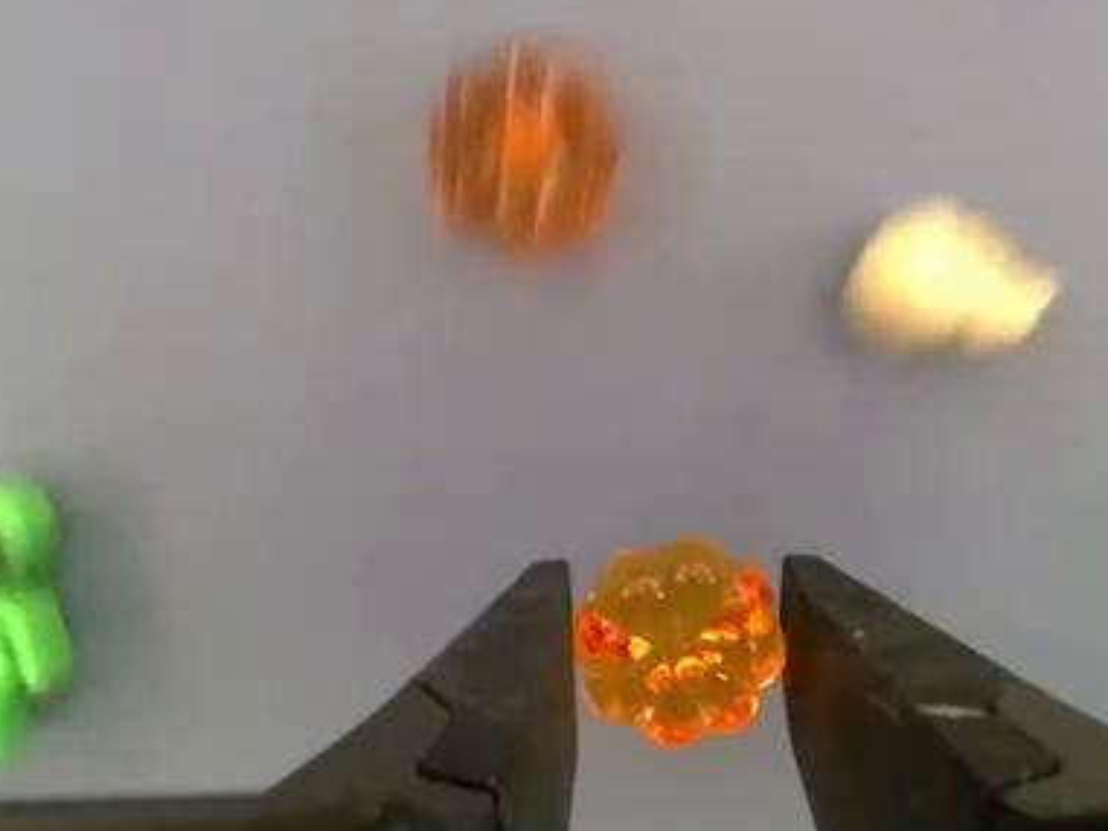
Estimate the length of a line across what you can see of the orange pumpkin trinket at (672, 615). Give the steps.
True size ≈ 2.2 cm
Edge pixels: (657, 543), (700, 739)
Size in pixels = √((700 − 657)² + (739 − 543)²) = 201 px
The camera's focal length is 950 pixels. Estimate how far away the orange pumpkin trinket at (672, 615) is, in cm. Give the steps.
Distance = focal length × true size ÷ size in pixels = 950 × 2.2 ÷ 201 = 10.4 cm
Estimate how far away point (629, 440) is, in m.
0.125
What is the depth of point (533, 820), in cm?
7.6
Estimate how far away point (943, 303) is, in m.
0.113
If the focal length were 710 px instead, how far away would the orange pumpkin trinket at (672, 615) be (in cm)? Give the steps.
Distance = focal length × true size ÷ size in pixels = 710 × 2.2 ÷ 201 = 7.8 cm
